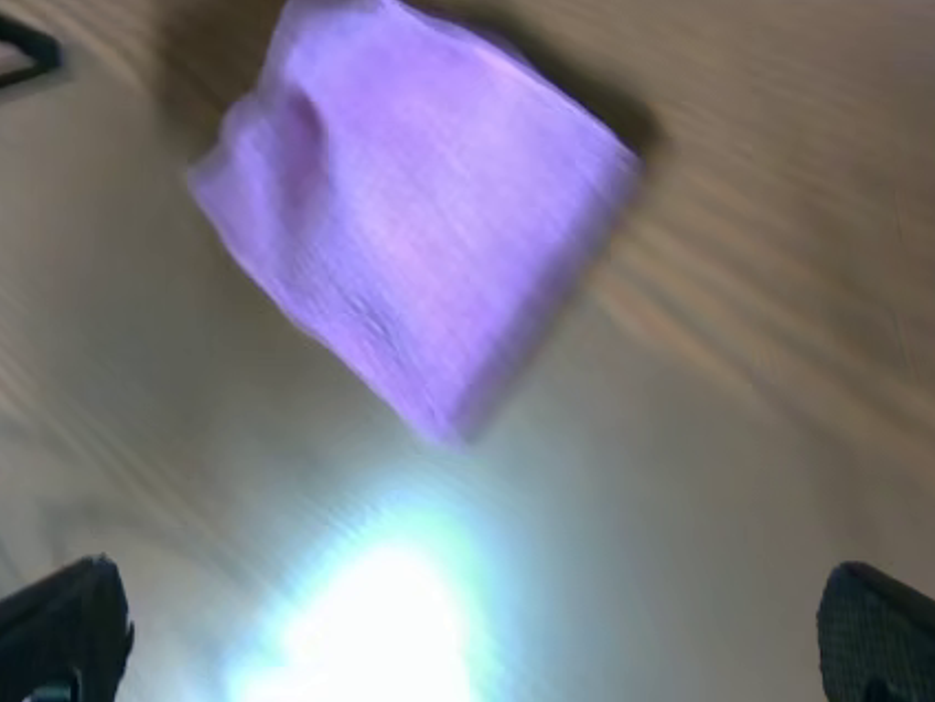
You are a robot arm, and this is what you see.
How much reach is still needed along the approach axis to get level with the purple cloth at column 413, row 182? 0.229 metres along the approach axis.
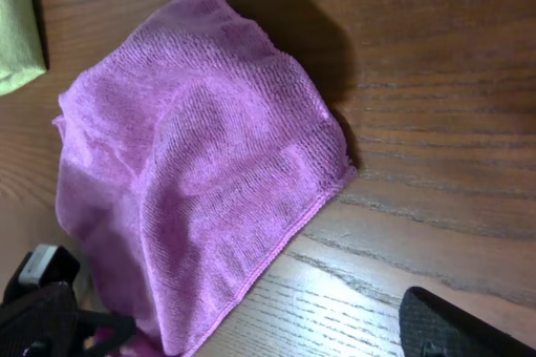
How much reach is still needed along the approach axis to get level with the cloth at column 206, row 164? 0.111 metres along the approach axis.
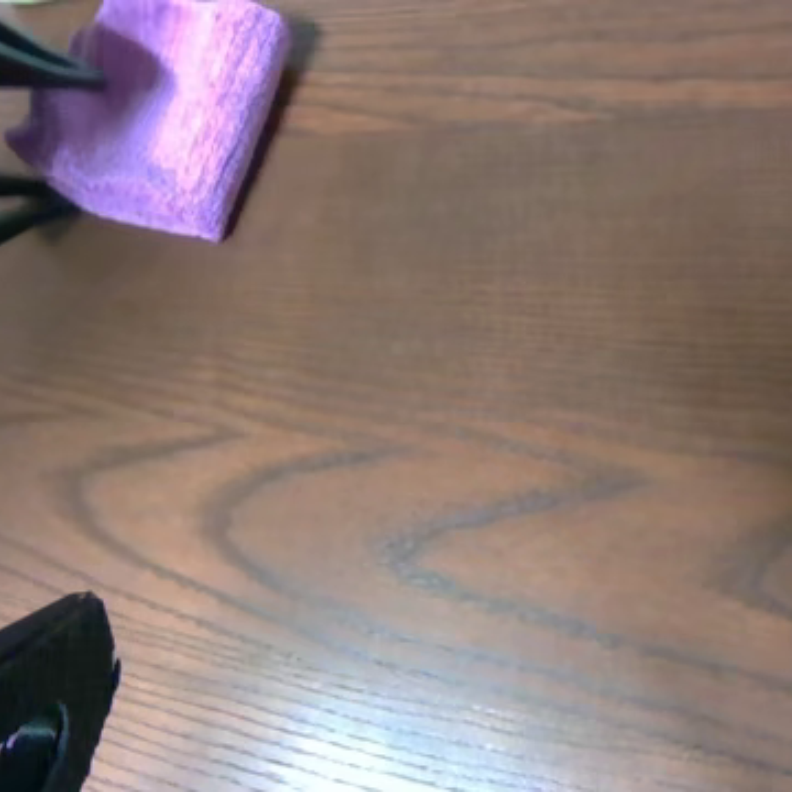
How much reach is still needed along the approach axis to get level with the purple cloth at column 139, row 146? 0.361 metres along the approach axis.
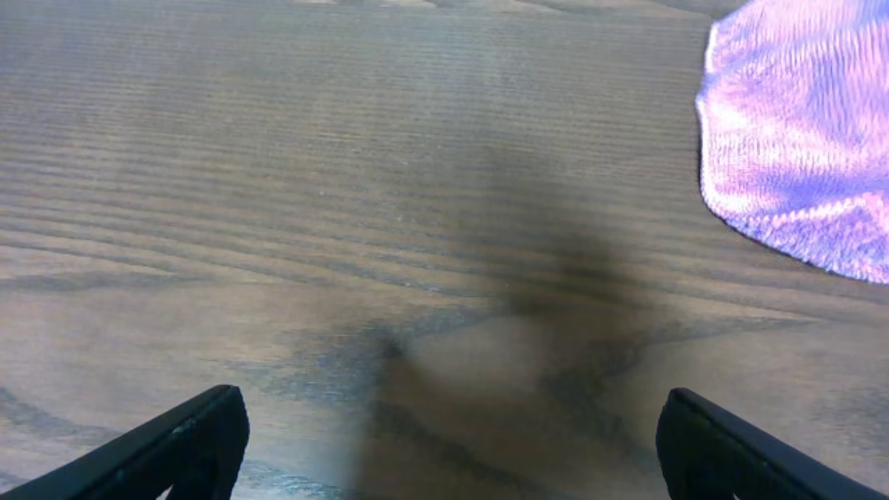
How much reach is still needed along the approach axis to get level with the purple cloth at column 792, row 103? 0.164 metres along the approach axis.
